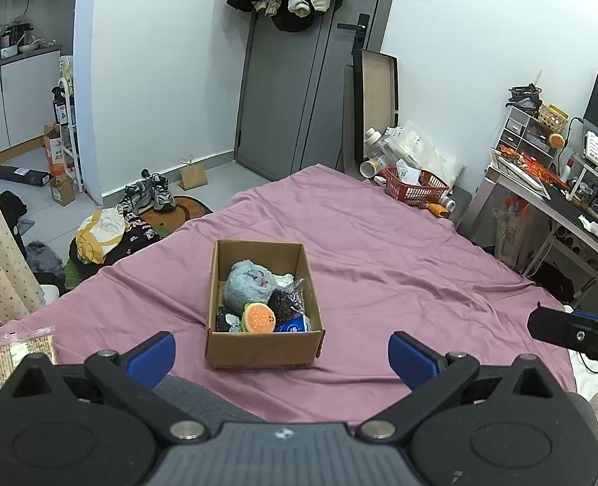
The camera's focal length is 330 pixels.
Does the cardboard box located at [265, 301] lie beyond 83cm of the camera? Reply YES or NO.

NO

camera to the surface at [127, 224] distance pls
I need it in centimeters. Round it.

~108cm

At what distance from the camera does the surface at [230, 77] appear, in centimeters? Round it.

~157cm

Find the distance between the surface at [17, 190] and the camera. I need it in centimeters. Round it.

~129cm

